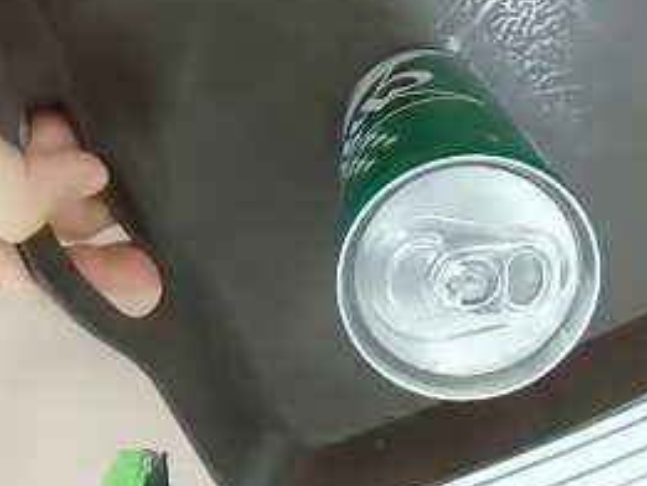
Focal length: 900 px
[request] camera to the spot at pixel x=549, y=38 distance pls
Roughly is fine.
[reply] 29 centimeters
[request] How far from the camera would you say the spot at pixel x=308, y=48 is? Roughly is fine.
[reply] 29 centimeters
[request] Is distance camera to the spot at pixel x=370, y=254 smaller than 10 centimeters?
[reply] no
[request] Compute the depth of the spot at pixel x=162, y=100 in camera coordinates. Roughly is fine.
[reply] 30 centimeters
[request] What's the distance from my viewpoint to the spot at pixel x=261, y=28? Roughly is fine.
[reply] 29 centimeters
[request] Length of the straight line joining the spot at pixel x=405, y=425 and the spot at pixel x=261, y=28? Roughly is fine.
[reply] 16 centimeters
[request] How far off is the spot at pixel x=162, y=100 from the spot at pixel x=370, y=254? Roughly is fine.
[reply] 15 centimeters
